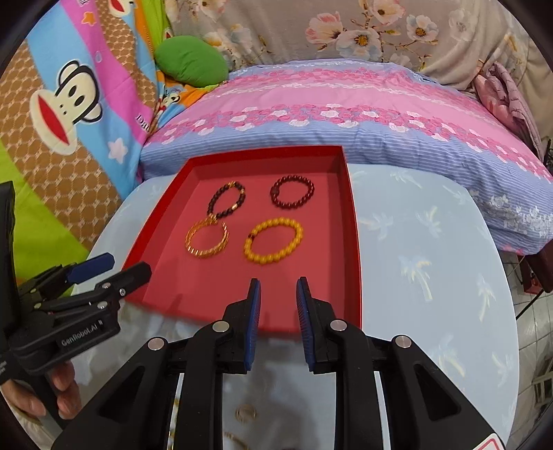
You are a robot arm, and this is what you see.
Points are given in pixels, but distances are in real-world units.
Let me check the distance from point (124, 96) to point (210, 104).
10.3 inches.
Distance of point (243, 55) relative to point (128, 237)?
40.5 inches.
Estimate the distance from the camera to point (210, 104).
21.0 inches.
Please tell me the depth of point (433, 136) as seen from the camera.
11.9 inches.
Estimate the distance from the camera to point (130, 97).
14.8 inches.
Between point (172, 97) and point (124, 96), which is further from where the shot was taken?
Point (172, 97).
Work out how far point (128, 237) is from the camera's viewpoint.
11.6 inches.
